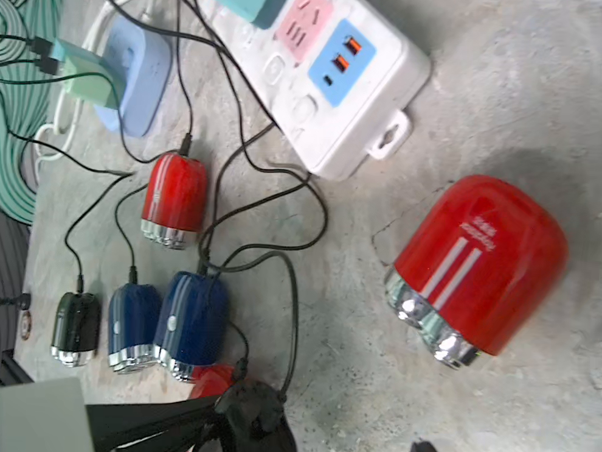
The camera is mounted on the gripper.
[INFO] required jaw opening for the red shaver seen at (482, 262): 0.07 meters
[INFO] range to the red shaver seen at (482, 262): 0.16 meters
